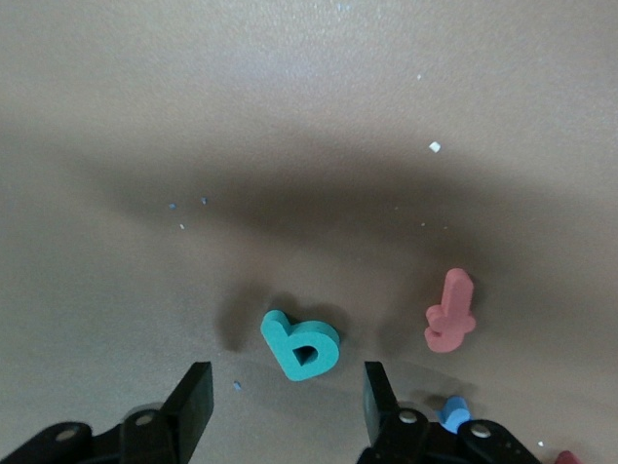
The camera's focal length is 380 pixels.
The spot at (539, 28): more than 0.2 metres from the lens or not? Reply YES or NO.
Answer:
NO.
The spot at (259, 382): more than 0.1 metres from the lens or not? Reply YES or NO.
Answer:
YES.
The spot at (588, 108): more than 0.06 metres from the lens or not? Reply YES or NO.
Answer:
YES.
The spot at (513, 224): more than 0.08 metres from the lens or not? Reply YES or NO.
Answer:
YES.
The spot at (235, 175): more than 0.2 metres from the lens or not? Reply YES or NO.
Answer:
NO.
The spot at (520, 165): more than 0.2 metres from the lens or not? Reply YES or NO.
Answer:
NO.
